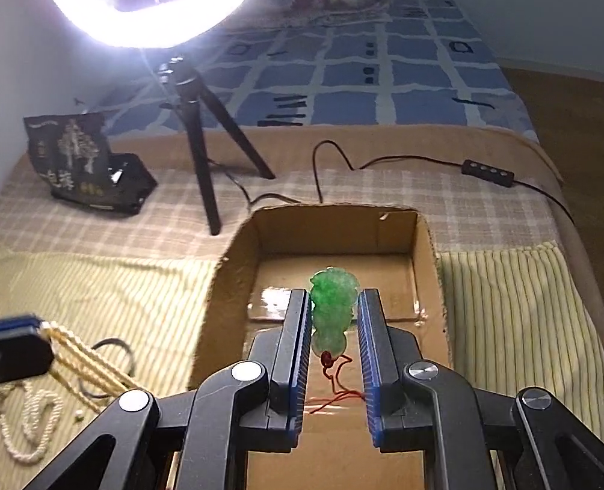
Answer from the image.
estimated 3D distance, the surface at (x=372, y=333) to the surface at (x=138, y=36): 36 centimetres
the surface at (x=53, y=382) distance from viewpoint: 31 centimetres
nearer of the surface at (x=274, y=308) and the surface at (x=63, y=237): The surface at (x=274, y=308)
the surface at (x=372, y=333) or the surface at (x=369, y=71) farther away: The surface at (x=369, y=71)
depth excess of the surface at (x=138, y=36) over the surface at (x=339, y=471): 7 centimetres
